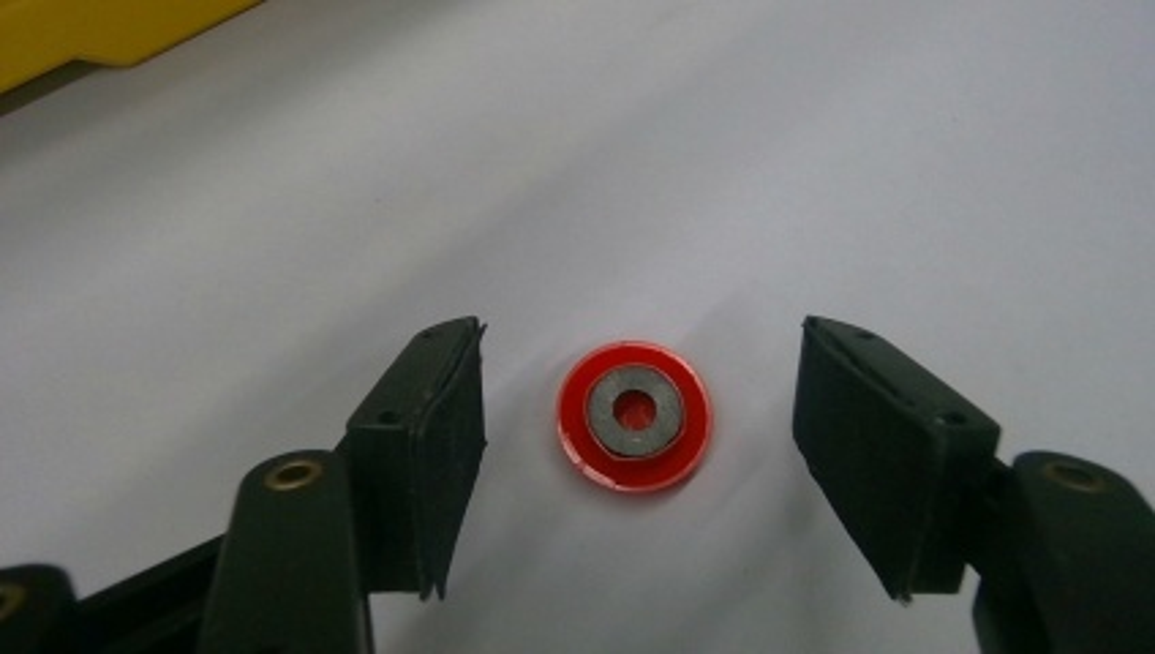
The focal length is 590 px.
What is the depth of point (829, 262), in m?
0.132
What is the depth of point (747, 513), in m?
0.110
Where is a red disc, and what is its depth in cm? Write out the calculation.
Location: (646, 472)
Edge pixels: (559, 416), (709, 416)
Size in pixels = 709 - 559 = 150 px
Actual size: about 2.8 cm
Depth = focal length * actual size / size in pixels = 590 * 2.8 / 150 = 11.0 cm
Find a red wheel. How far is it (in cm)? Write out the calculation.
Location: (636, 418)
Edge pixels: (559, 416), (709, 416)
Size in pixels = 709 - 559 = 150 px
Actual size: about 2.8 cm
Depth = focal length * actual size / size in pixels = 590 * 2.8 / 150 = 11.0 cm
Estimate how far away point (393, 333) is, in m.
0.126
